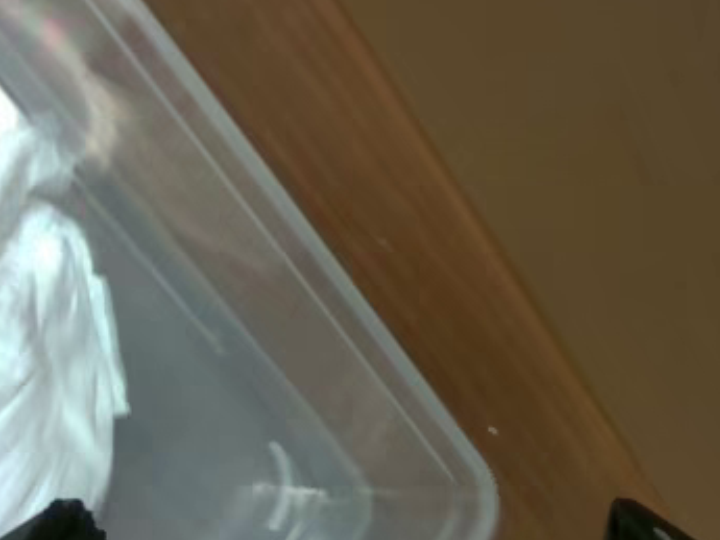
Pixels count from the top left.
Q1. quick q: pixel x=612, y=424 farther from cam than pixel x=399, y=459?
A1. Yep.

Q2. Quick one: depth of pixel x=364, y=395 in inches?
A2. 10.3in.

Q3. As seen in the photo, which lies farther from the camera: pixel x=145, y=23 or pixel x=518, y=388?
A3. Pixel x=518, y=388.

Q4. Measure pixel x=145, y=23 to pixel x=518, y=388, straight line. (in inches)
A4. 11.9in.

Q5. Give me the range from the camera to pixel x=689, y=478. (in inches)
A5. 17.5in.

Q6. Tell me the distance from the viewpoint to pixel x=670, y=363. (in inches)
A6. 15.7in.

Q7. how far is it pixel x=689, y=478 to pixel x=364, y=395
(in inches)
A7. 11.7in.

